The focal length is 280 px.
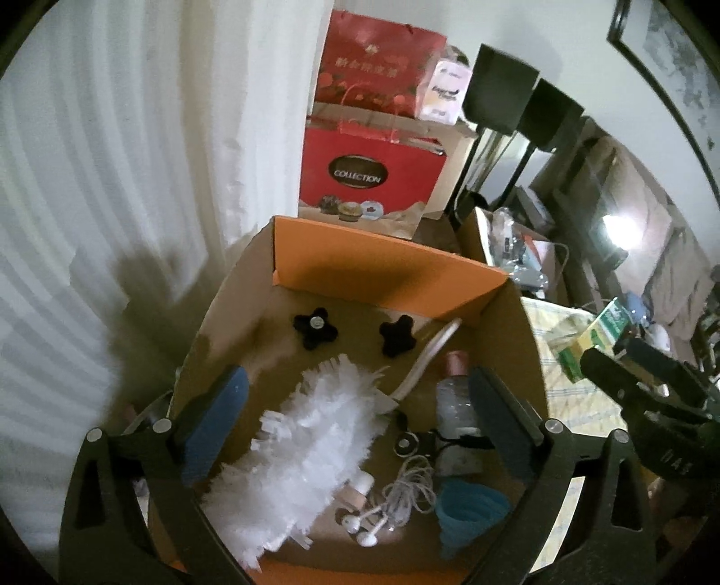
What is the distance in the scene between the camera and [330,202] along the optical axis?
0.574 meters

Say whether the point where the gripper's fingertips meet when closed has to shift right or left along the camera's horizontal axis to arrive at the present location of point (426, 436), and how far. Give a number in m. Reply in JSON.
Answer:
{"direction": "right", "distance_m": 0.059}

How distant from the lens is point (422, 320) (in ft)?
0.995

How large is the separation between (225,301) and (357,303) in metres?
0.153

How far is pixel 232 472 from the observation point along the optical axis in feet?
0.447

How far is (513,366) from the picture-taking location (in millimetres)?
221

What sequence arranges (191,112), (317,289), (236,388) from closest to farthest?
1. (236,388)
2. (191,112)
3. (317,289)

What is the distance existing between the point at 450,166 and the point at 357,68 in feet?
1.015

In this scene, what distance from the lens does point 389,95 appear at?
449mm

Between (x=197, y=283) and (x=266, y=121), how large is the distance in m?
0.217

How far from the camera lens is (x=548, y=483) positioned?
4.3 centimetres

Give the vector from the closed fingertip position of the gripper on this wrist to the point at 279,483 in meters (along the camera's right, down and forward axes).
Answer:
(-0.048, 0.085, 0.005)

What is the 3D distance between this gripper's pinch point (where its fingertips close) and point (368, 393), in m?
0.076

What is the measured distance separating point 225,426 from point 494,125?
31.09 inches

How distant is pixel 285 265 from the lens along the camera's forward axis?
273mm

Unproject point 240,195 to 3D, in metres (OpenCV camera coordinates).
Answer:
(-0.104, -0.084, 0.223)

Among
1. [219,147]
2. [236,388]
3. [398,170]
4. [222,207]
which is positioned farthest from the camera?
[398,170]

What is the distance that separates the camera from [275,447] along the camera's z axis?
152 millimetres

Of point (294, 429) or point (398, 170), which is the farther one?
point (398, 170)

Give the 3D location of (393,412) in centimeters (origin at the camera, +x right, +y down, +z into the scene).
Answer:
(3.3, 11.3, 23.6)

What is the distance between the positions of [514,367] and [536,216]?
85.1 cm

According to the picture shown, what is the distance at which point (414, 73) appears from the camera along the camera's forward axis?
0.409 m

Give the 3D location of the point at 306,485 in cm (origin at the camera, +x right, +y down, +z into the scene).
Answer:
(-3.2, 12.2, 14.0)

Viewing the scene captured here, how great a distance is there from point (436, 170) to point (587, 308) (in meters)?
0.529

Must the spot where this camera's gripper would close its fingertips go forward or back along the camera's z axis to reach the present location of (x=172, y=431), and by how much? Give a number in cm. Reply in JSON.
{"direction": "back", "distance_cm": 6.9}

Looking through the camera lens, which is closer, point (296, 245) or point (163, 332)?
point (296, 245)

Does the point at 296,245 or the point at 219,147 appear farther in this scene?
the point at 296,245
